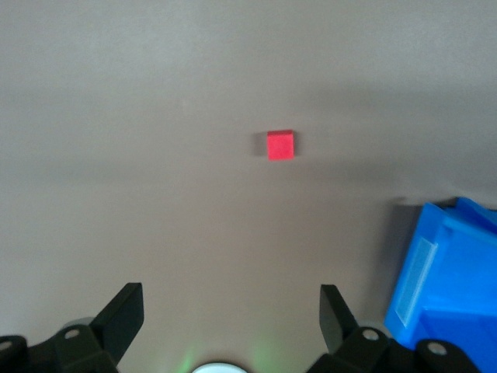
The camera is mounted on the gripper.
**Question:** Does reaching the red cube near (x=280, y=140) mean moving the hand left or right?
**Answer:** right

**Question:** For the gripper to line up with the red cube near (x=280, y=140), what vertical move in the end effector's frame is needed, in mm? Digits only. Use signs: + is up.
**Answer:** +106

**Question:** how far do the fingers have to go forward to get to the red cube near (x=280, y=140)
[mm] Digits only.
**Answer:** 241

